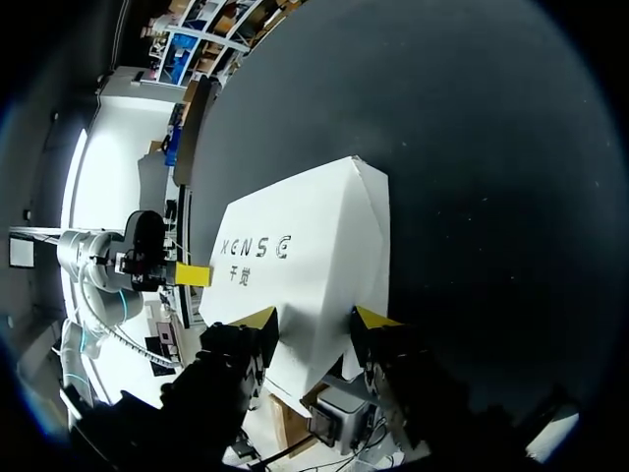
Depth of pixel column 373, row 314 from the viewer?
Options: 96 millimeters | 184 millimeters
96 millimeters
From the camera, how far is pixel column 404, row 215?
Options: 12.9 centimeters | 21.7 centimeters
12.9 centimeters
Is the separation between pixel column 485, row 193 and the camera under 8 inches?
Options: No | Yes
Yes
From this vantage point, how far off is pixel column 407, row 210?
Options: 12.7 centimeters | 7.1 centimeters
12.7 centimeters
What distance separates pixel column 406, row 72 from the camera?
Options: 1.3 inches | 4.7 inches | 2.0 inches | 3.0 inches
4.7 inches
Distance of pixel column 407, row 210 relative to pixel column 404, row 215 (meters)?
0.004 meters.
